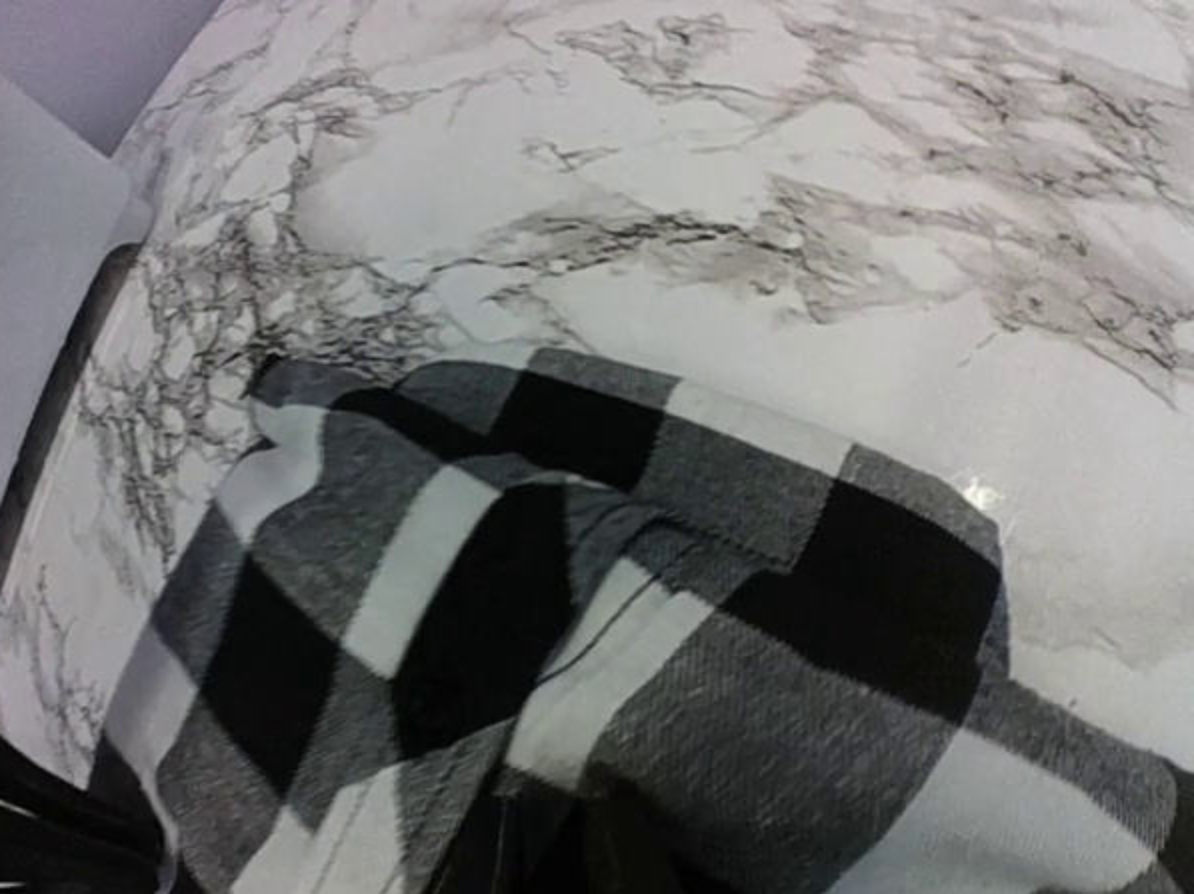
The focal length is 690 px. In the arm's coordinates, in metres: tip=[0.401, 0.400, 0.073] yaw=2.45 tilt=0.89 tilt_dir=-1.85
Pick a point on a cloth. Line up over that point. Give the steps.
Cloth: pixel (547, 651)
Going straight down, the gripper lands at: (545, 824)
Gap right in the picture: about 0.000 m
Gap up in the picture: about 0.027 m
Picture right, in the arm's axes = (cos(yaw), sin(yaw)) = (cos(2.45), sin(2.45)) = (-0.770, 0.638)
Picture up, in the arm's axes = (-sin(yaw), cos(yaw)) = (-0.638, -0.770)
Move = gap right * picture right + gap up * picture up = 0.000 * (-0.770, 0.638) + 0.027 * (-0.638, -0.770) = (-0.017, -0.021) m
Goal = tip + move = (0.401, 0.400) + (-0.017, -0.021) = (0.384, 0.379) m
Distance to move = sqrt((-0.017)^2 + (-0.021)^2) = 0.027 m
Lined up already (within 0.02 m)? 0.027 >= 0.02, so no
